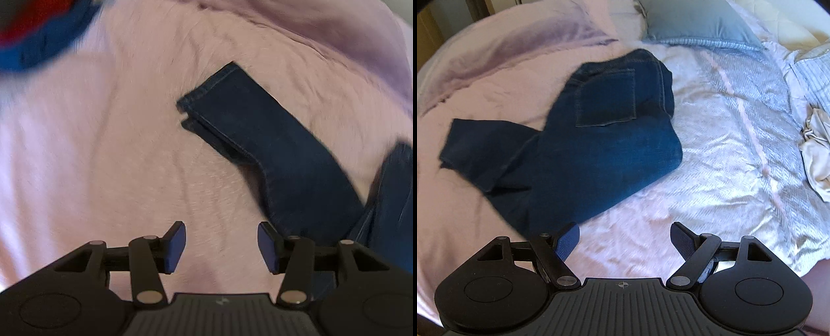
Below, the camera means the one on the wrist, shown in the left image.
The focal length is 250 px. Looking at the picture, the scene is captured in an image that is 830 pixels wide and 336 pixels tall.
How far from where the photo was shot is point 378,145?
0.42 metres

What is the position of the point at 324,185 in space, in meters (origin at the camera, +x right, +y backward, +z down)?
(0.184, -0.353, 0.026)

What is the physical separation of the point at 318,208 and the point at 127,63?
0.38 metres

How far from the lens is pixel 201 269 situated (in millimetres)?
276

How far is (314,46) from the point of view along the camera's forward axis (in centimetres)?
46.3

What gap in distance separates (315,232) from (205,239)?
0.524 feet

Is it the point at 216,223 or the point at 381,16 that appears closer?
the point at 216,223

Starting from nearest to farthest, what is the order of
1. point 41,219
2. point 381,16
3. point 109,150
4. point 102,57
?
point 41,219 → point 109,150 → point 102,57 → point 381,16

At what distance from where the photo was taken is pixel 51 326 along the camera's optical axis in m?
0.04

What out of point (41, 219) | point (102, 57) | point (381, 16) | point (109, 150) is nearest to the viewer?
point (41, 219)

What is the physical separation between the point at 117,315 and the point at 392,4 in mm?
2073

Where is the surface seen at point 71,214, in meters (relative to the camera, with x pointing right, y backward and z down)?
(-0.164, -0.262, 0.056)

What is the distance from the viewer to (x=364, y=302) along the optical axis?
0.05 meters

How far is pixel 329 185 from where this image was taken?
1.163 ft

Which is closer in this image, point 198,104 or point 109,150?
point 109,150

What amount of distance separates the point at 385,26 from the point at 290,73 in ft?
1.22

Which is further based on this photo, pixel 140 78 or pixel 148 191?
pixel 140 78

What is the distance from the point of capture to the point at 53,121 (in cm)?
29.8

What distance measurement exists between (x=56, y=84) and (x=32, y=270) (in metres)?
0.27

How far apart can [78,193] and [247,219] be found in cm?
21.9

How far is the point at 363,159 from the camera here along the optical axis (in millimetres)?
400

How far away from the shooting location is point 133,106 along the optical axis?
342 mm

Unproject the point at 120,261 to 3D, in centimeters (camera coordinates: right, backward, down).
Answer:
(-3.5, -8.9, 3.7)
